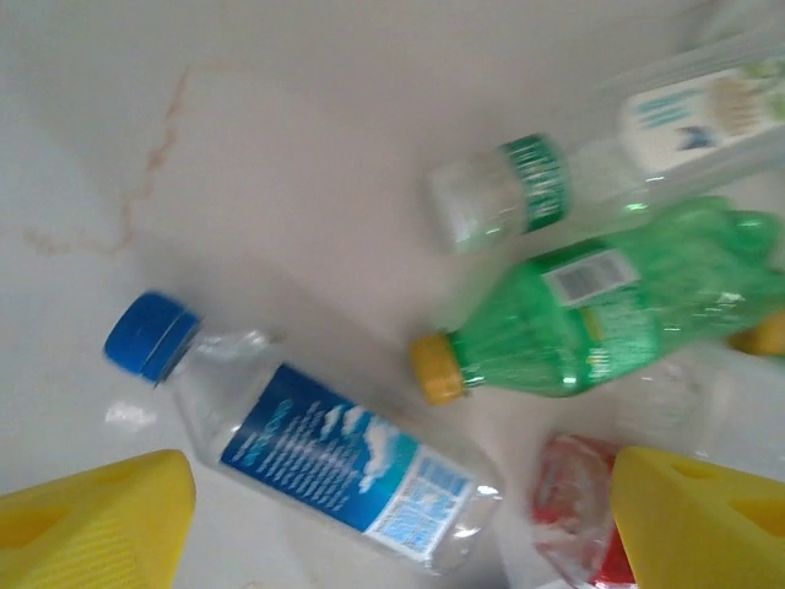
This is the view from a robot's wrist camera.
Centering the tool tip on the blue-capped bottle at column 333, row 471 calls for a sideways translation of 23 millimetres to the left.
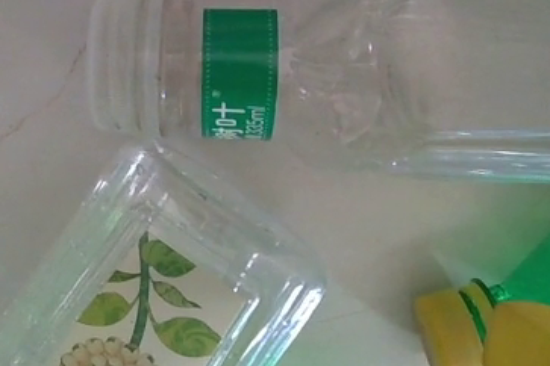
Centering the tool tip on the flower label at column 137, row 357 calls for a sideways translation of 17 millimetres to the left.
